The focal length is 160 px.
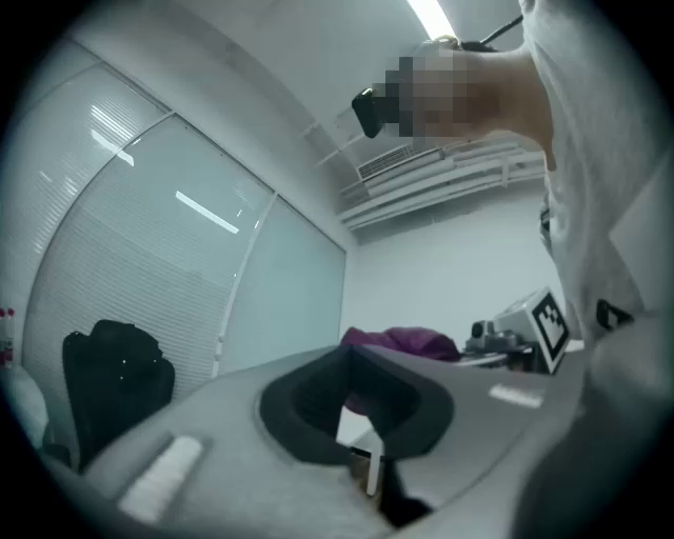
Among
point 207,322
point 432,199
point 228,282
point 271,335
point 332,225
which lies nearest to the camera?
point 207,322

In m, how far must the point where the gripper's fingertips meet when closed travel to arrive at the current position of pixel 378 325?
1.531

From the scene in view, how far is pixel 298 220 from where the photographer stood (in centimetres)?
150.6

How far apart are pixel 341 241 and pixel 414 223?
977 mm

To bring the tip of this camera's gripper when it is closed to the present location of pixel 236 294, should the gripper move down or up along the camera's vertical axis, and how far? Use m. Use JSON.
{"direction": "down", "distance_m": 0.125}

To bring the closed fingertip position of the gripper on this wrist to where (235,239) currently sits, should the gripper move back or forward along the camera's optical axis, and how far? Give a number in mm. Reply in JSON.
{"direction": "forward", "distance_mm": 875}

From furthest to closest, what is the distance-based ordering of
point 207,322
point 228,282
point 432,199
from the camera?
point 432,199 → point 228,282 → point 207,322

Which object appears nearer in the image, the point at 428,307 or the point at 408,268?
the point at 428,307

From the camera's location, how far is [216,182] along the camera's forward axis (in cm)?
89.7

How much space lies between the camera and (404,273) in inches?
64.54

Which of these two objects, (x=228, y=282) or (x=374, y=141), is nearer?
(x=228, y=282)

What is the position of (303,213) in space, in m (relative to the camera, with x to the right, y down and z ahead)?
(-0.370, -0.554, 1.550)

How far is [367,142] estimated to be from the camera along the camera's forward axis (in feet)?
5.660

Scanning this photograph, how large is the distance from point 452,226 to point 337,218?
1.416m

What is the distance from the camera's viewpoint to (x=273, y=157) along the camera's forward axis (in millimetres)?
1346

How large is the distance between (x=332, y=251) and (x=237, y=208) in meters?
1.091

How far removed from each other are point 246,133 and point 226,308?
157.0 centimetres

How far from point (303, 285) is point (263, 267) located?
0.407m

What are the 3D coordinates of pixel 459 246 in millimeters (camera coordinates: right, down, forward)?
(1250, -214, 1425)

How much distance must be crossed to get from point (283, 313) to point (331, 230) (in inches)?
44.04

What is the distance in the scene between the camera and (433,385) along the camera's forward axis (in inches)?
2.04

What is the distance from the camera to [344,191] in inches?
90.07

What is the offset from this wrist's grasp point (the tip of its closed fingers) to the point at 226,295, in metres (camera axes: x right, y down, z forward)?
(-0.728, 0.126, 0.769)

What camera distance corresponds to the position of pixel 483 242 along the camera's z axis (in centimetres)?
128.4

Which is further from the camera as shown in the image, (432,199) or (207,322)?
(432,199)

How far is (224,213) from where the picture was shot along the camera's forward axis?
0.939 meters

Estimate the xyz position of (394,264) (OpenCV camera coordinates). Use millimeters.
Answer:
(625, -29, 1772)
